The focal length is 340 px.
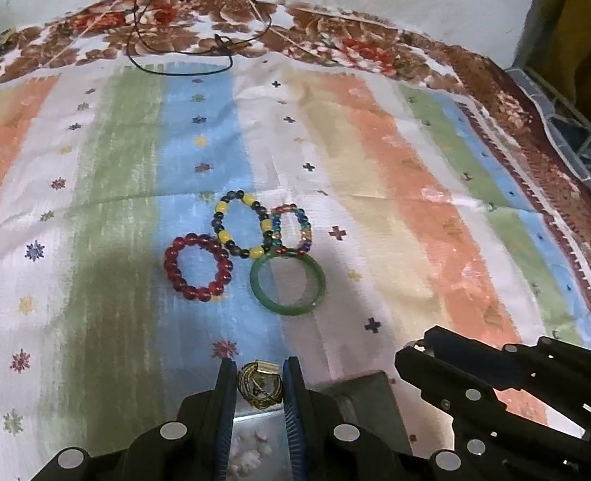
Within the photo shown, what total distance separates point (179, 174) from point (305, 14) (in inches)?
26.64

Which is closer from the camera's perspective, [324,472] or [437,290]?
[324,472]

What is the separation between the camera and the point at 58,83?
467 mm

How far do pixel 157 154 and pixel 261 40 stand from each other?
47.2 centimetres

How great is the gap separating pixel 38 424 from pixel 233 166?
35.3cm

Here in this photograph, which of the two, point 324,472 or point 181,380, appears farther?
point 181,380

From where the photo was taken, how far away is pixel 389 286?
350 millimetres

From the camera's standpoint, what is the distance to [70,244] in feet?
0.943

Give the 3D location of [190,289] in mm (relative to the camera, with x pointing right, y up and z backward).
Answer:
(-97, -44, -296)

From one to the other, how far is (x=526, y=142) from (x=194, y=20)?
3.255ft

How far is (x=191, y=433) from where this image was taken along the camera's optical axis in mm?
68

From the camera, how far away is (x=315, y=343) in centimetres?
29.2

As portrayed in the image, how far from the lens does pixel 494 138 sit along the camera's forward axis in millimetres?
766

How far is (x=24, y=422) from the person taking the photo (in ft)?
0.560

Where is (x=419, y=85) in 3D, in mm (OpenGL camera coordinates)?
(329, 410, -773)

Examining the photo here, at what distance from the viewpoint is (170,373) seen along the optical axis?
0.241 metres

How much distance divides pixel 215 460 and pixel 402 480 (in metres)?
0.044

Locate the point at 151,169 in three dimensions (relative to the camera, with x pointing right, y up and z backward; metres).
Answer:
(-0.174, 0.092, -0.380)

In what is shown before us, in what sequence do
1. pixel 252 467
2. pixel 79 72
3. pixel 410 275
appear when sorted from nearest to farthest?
pixel 252 467
pixel 410 275
pixel 79 72

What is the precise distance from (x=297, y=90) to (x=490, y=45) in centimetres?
94.7

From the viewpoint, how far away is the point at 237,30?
0.693 metres

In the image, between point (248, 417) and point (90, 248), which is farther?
point (90, 248)

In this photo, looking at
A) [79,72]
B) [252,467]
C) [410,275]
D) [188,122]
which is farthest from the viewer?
[79,72]
